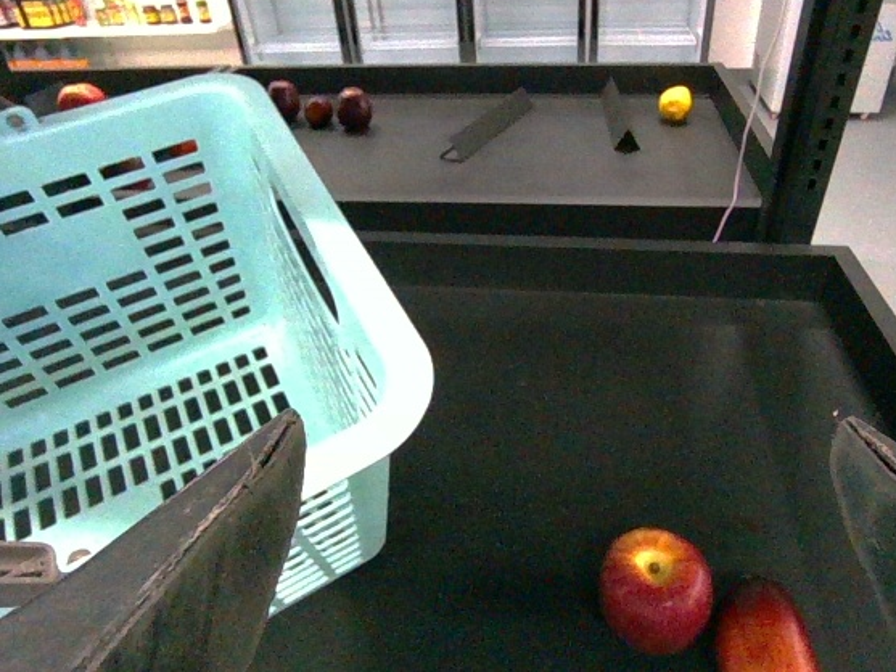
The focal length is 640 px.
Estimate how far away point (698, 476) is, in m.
0.59
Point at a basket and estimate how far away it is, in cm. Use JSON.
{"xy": [160, 270], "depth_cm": 42.2}
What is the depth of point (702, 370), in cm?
71.6
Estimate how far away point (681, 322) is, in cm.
78.7
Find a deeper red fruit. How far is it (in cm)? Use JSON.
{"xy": [764, 631], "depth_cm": 42.8}
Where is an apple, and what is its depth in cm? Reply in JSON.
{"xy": [653, 589], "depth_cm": 44.5}
